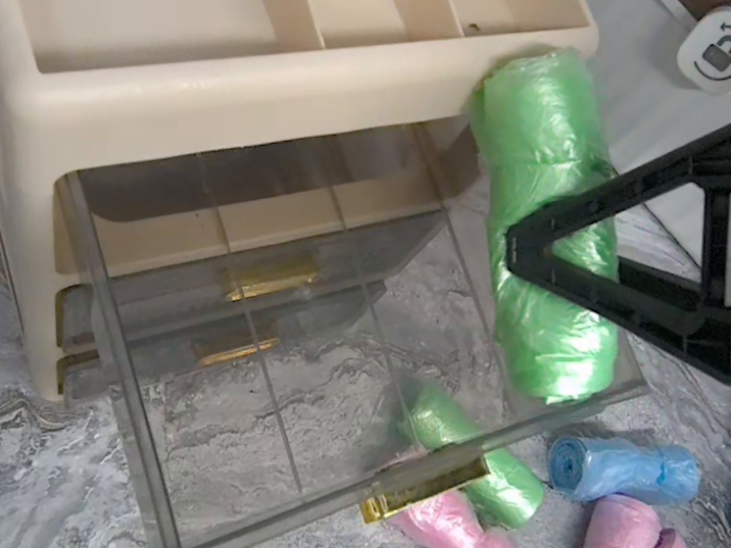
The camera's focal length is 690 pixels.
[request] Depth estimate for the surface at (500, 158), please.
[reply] About 24.6 cm.
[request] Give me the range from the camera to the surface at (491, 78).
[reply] About 24.3 cm from the camera.
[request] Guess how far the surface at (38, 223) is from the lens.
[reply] 20.9 cm from the camera.
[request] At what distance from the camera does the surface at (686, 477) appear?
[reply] Close to 49.0 cm.
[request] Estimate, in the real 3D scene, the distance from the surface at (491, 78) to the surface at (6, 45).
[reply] That's roughly 15.0 cm.
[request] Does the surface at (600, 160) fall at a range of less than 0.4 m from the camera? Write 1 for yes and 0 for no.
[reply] 1
